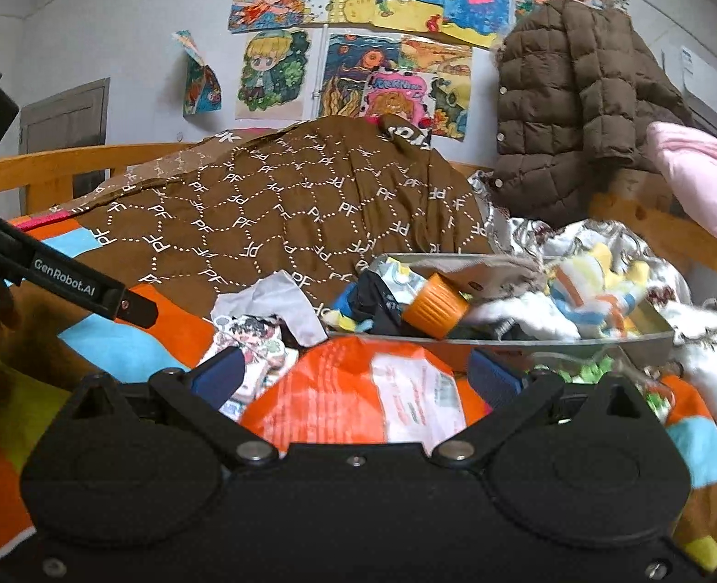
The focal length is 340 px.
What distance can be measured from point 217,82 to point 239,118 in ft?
0.713

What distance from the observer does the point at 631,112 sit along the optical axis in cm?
54.6

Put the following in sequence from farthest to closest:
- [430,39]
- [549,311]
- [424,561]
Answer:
1. [430,39]
2. [549,311]
3. [424,561]

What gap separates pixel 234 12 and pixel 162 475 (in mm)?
1686

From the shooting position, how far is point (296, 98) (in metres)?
1.169

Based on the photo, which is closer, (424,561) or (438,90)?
(424,561)

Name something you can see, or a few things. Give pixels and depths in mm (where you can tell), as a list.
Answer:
- orange cup (433, 308): 353 mm
- grey tray (520, 348): 311 mm
- orange plastic bag (355, 391)

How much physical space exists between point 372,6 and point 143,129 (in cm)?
118.3

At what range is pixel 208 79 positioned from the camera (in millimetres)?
1148

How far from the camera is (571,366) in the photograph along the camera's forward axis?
0.958ft

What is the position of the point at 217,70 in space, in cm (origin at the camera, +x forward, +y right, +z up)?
(115.1, -61.2, 94.5)

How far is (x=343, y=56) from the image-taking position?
1.092m

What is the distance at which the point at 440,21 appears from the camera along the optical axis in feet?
3.249

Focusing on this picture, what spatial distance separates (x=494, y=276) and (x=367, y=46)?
46.45 inches

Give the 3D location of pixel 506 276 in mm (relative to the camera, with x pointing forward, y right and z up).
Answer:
(348, 161, 16)

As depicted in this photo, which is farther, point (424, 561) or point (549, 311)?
point (549, 311)

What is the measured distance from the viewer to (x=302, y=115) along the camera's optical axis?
1192mm

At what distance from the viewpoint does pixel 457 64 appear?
1.056 meters
